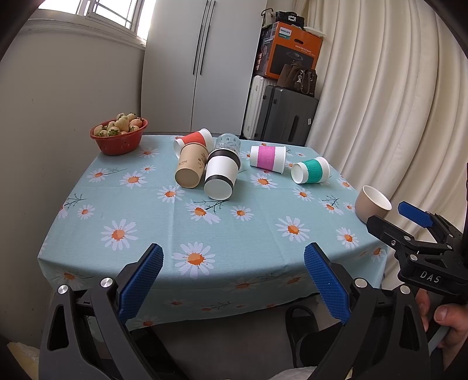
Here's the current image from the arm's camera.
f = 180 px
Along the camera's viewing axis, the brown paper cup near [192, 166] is 34.0 cm out.
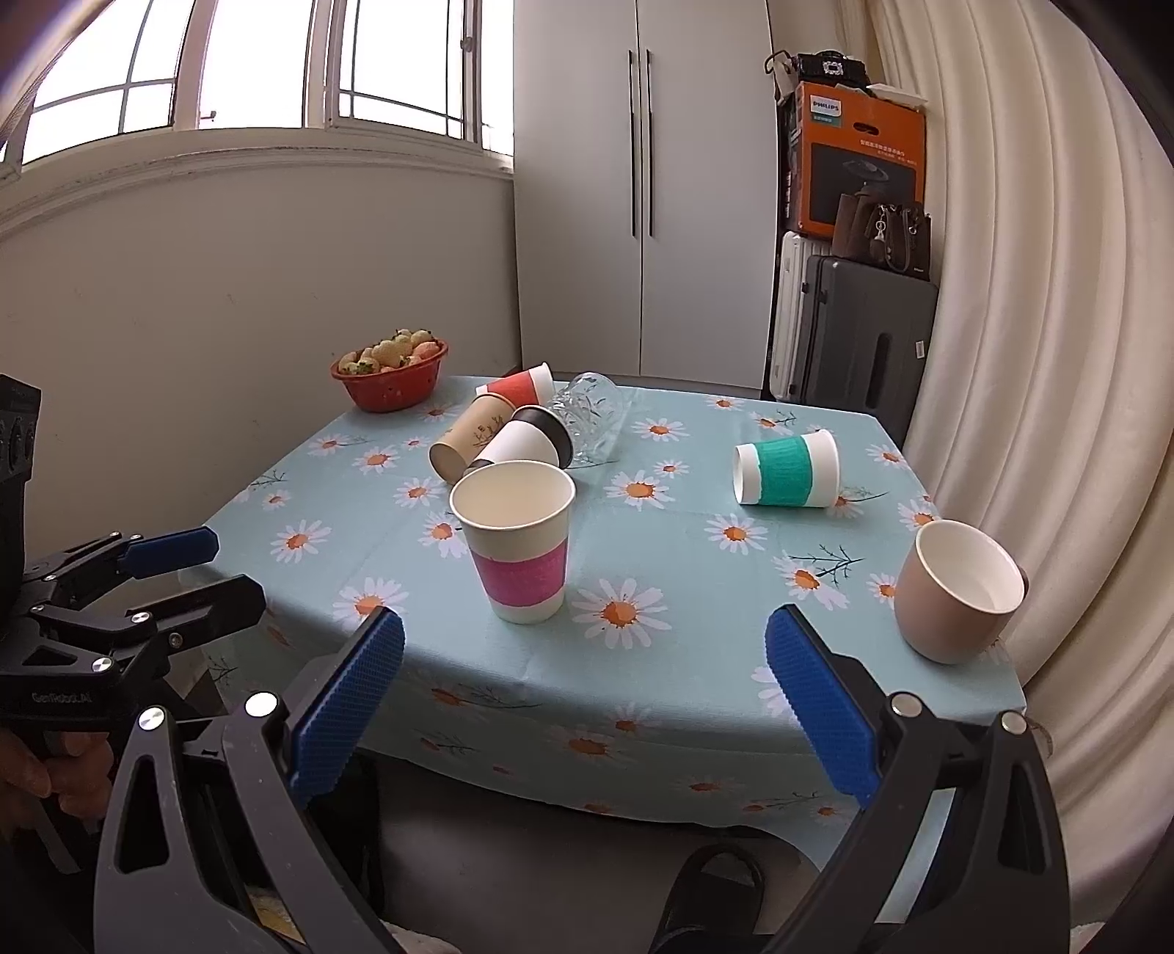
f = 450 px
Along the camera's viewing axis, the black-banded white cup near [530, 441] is 39.7 cm out.
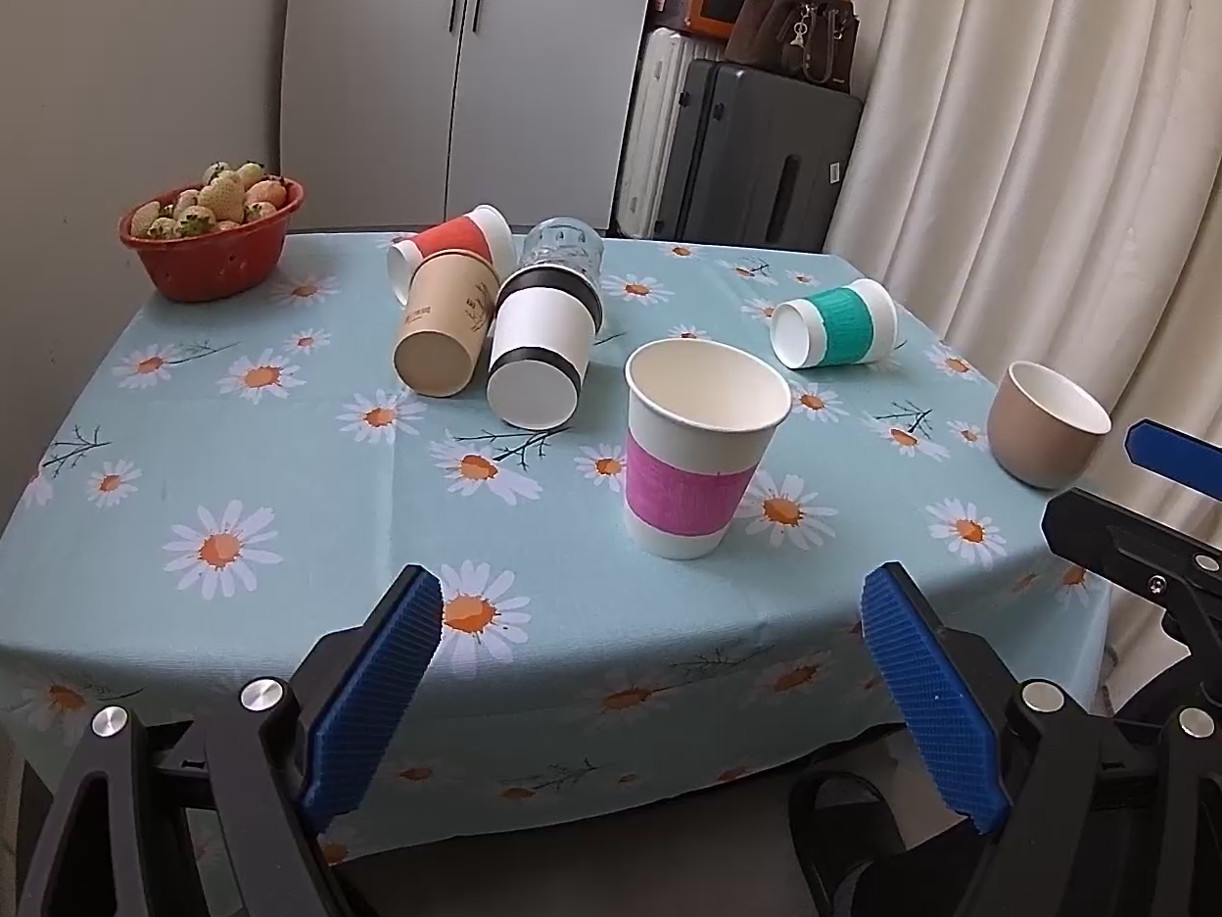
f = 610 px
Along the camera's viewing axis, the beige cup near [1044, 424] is 37.2 cm out.
